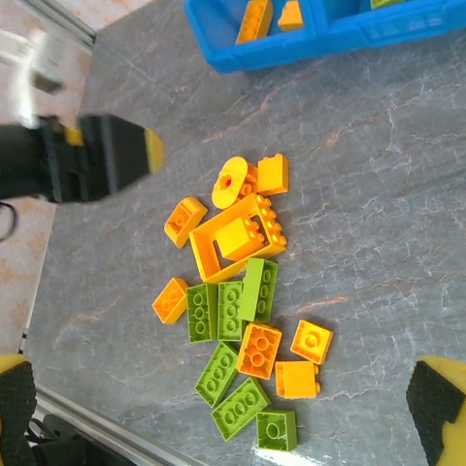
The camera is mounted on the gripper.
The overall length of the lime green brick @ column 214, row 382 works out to 0.065 m.
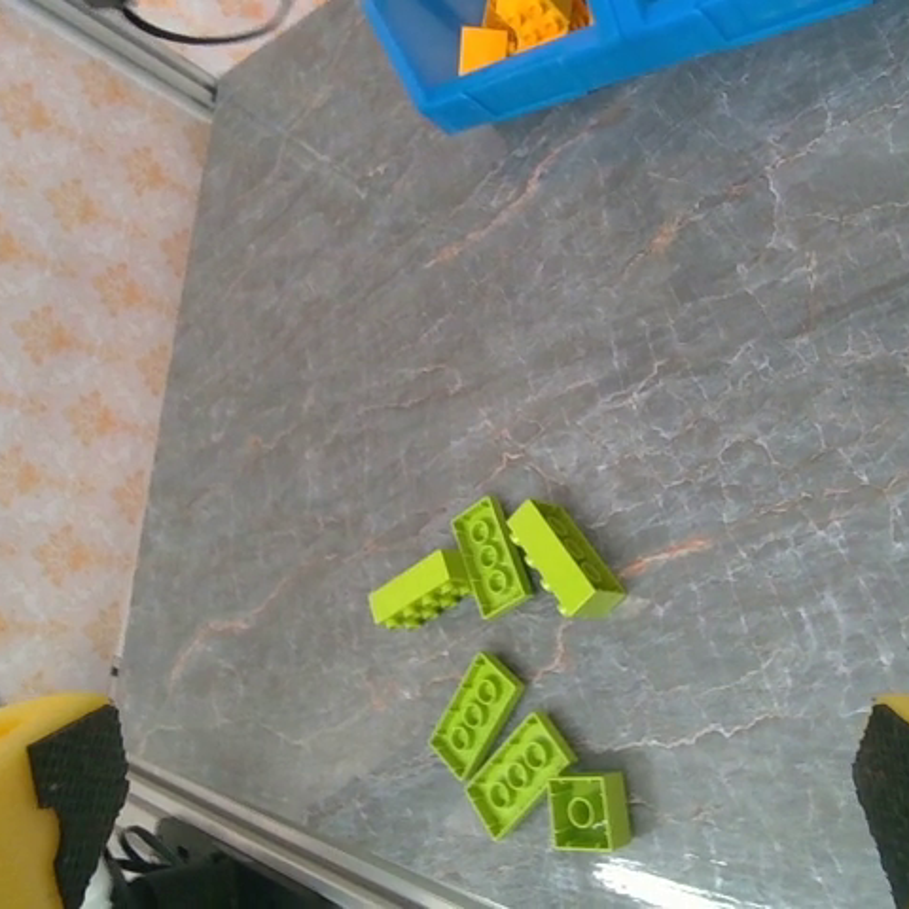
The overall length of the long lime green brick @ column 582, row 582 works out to 0.070 m.
